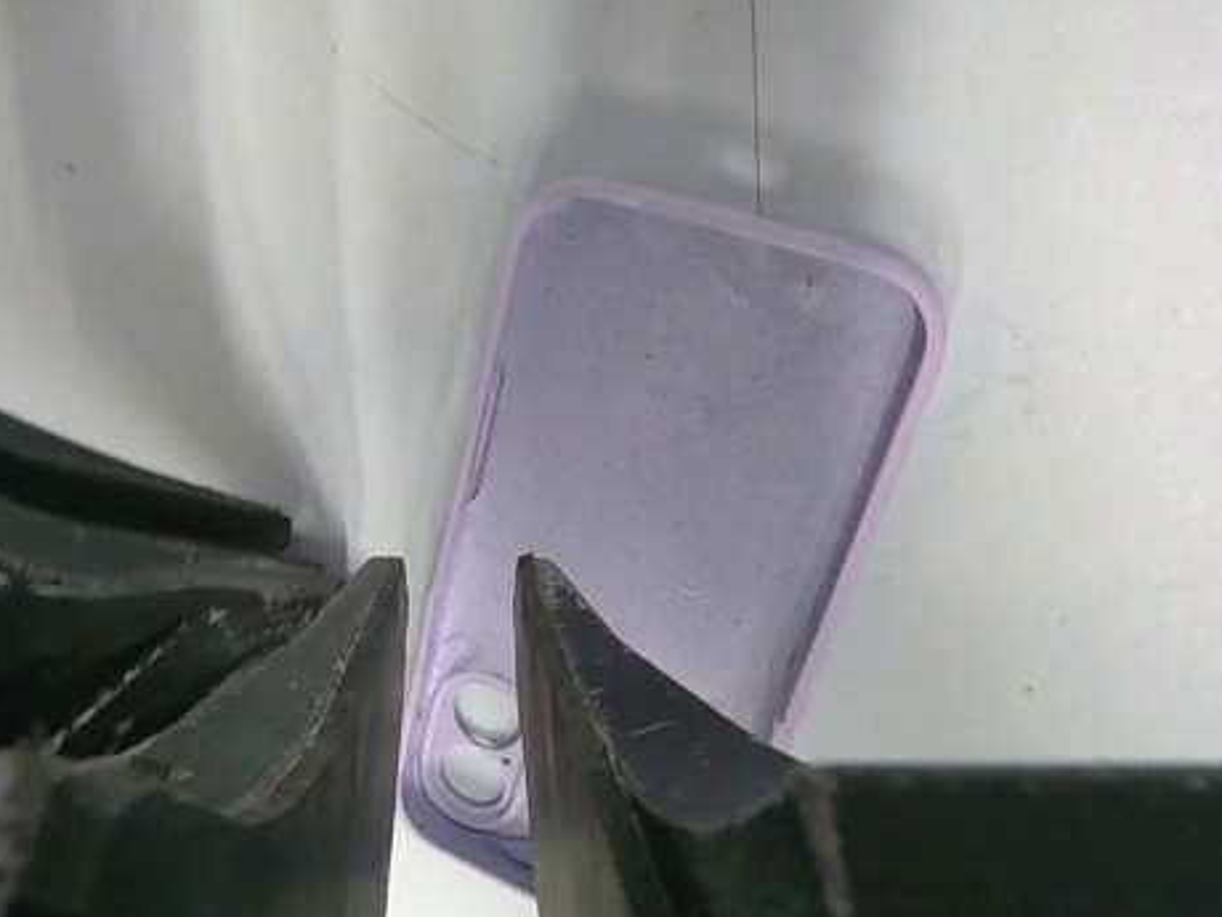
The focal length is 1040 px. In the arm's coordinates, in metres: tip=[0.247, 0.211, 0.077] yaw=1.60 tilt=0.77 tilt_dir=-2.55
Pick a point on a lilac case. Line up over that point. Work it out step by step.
Lilac case: at (710, 376)
Where the gripper would land: (605, 478)
Offset right in the image ≈ 0.020 m
Offset up in the image ≈ 0.021 m
Image right, in the arm's axes = (cos(yaw), sin(yaw)) = (cos(1.60), sin(1.60)) = (-0.029, 1.000)
Image up, in the arm's axes = (-sin(yaw), cos(yaw)) = (-1.000, -0.029)
Move = offset right × image right + offset up × image up = 0.020 × (-0.029, 1.000) + 0.021 × (-1.000, -0.029) = (-0.022, 0.019) m
Target = tip + move = (0.247, 0.211) + (-0.022, 0.019) = (0.225, 0.230) m
Distance to move = √((-0.022)² + 0.019²) = 0.029 m
Lined up before the move (within 0.02 m)? 0.029 ≥ 0.02, so no
